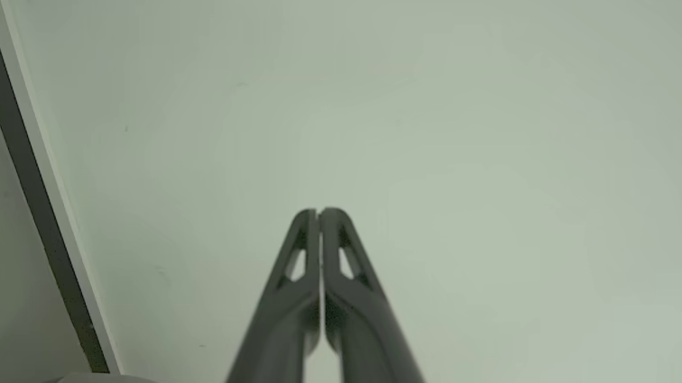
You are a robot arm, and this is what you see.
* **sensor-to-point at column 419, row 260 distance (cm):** 79.2
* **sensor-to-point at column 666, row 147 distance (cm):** 68.5
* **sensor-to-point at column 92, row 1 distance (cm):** 56.2
